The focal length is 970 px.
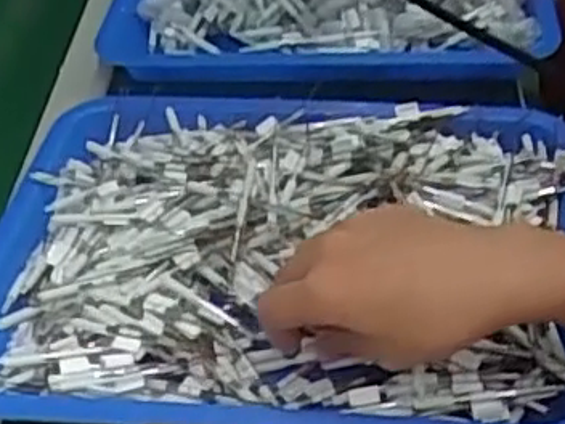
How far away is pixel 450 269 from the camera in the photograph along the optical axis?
0.41m

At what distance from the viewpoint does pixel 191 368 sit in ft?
1.57

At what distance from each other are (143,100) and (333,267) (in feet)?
0.85

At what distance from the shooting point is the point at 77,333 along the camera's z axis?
19.30 inches

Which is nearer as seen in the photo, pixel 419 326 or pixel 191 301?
pixel 419 326

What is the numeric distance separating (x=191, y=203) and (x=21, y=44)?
42.2 centimetres

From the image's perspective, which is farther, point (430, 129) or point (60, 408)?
point (430, 129)

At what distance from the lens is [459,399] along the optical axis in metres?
0.45

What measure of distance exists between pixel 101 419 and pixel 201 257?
0.11 meters

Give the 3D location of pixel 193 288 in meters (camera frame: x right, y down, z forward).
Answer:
(-0.047, 0.040, 0.514)

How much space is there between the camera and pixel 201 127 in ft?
2.01

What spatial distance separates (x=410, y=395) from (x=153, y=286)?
5.81 inches

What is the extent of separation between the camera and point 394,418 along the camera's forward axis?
1.434 feet

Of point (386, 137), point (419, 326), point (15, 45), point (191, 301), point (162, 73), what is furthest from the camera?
point (15, 45)

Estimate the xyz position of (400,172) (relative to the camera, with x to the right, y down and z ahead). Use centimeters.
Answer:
(6.6, -2.2, 53.7)

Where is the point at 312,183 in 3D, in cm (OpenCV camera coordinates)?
(1.7, -1.6, 54.8)

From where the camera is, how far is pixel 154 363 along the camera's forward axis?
1.565 feet

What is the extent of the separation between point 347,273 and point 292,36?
0.33m

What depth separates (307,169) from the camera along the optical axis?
55.5 cm

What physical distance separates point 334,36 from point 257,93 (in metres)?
0.08

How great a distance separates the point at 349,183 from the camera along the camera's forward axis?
0.54 m

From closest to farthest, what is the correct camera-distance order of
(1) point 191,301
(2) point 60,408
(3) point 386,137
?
(2) point 60,408 → (1) point 191,301 → (3) point 386,137

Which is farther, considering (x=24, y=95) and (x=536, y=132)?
(x=24, y=95)
